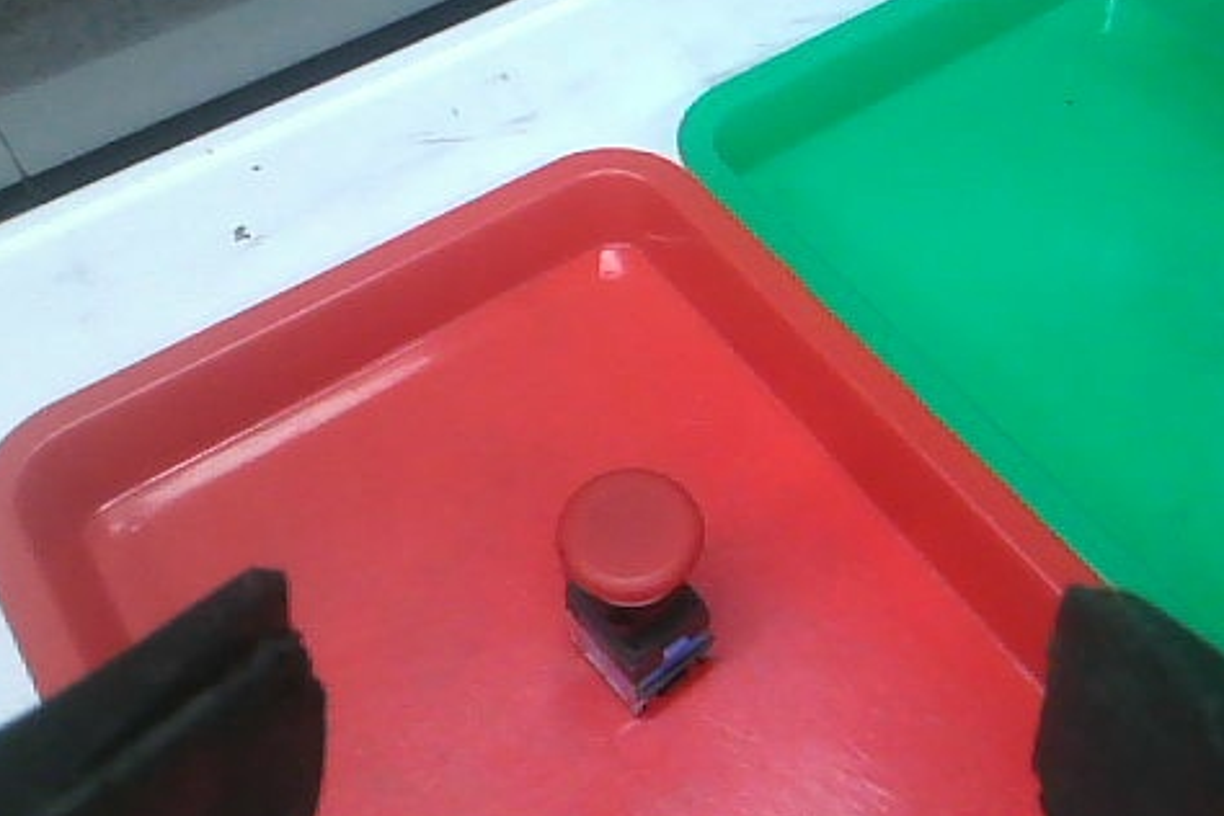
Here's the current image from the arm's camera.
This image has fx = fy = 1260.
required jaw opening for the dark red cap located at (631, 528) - 1.4 inches.
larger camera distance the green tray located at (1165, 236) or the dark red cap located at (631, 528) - The green tray.
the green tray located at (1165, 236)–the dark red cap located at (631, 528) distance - 10.6 inches.
